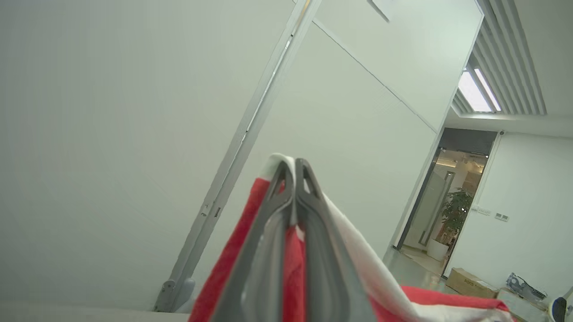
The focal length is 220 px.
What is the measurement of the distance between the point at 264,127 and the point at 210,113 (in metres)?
0.16

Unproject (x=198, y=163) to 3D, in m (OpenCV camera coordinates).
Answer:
(-0.234, 0.023, 0.582)

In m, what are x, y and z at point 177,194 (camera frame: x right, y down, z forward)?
(-0.285, 0.105, 0.571)

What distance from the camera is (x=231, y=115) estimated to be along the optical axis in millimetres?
603

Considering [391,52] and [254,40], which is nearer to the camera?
[254,40]

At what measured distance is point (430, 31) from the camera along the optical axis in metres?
0.92

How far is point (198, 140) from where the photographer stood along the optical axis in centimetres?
57.2

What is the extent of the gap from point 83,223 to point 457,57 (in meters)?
1.55

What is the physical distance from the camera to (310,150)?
0.75 meters

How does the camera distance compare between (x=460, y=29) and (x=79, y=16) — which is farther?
(x=460, y=29)

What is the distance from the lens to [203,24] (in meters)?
0.52

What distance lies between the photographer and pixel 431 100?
1.00 m

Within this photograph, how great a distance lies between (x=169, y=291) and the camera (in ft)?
1.92

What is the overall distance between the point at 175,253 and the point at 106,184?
0.25 metres

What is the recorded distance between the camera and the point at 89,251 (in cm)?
50.2

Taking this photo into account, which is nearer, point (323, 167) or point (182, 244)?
point (182, 244)

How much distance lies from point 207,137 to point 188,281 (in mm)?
408

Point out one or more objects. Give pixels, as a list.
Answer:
- cloth (289, 250)
